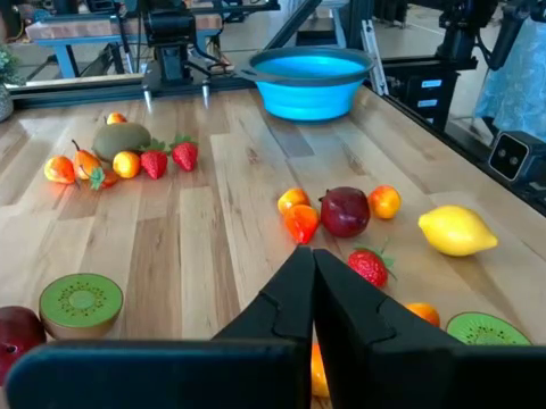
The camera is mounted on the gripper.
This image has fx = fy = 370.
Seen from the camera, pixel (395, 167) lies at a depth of 465 millimeters.
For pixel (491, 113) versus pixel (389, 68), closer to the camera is pixel (389, 68).
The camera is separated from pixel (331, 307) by 80 millimeters.
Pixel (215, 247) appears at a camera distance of 349 millimeters.
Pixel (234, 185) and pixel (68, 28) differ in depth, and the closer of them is pixel (234, 185).
